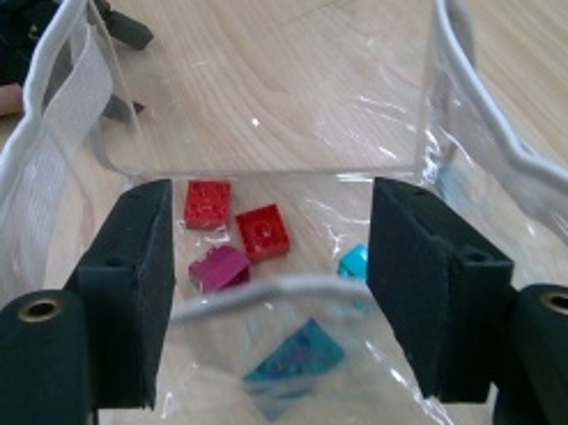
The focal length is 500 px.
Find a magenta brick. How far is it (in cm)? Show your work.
Pixel: (221, 265)
Edge pixels: (191, 279), (247, 257)
Apparent span = √((247 − 191)² + (279 − 257)²) = 60 px
Actual span ≈ 4.1 cm
Distance from the camera = focal length × actual span ÷ apparent span = 500 × 4.1 ÷ 60 = 34.2 cm
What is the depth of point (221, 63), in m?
0.440
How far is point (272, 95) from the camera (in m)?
0.420
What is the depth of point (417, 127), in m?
0.394
